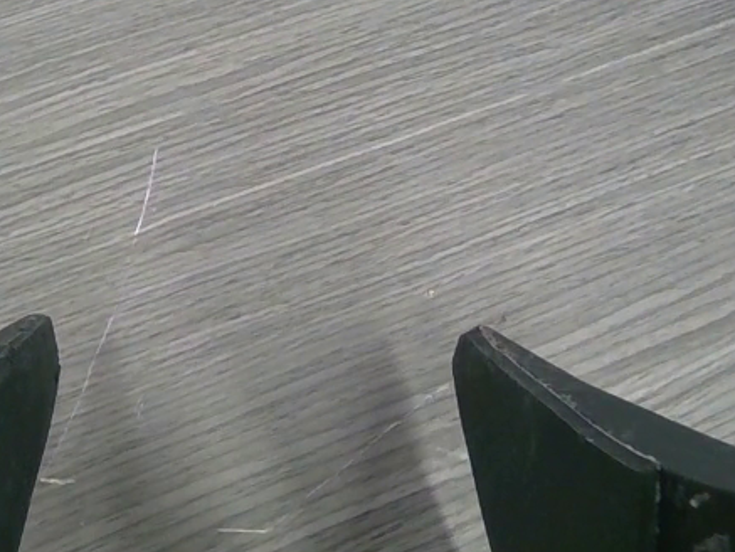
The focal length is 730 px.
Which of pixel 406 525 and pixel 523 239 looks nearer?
pixel 406 525

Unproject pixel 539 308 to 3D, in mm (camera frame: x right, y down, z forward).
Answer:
(45, 9, 204)

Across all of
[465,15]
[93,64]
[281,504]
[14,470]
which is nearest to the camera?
[14,470]

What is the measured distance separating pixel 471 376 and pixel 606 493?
0.179 ft

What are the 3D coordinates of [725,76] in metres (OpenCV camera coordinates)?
(0.112, -0.063, 0.244)

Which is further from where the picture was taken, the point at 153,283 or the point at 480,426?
the point at 153,283

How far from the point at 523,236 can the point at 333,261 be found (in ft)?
0.179

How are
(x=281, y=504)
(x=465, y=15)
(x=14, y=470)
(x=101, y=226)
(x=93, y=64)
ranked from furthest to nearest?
(x=465, y=15), (x=93, y=64), (x=101, y=226), (x=281, y=504), (x=14, y=470)

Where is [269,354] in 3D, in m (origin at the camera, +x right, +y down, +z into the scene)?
(-0.026, 0.020, 0.189)

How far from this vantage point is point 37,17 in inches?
8.71

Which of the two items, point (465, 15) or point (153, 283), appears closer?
point (153, 283)

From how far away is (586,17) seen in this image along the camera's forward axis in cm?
24.8

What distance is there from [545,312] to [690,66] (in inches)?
4.02

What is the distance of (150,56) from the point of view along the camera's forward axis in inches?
8.67

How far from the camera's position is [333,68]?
22.7cm

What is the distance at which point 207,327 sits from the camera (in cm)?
19.0

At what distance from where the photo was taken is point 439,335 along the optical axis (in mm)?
197

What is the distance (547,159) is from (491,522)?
125 millimetres

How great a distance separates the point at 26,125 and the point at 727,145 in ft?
0.694

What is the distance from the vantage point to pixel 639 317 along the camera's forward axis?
8.14 inches

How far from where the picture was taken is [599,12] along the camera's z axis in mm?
249

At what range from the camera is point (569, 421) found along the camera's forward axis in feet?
0.324

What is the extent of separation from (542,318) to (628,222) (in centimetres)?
4.1
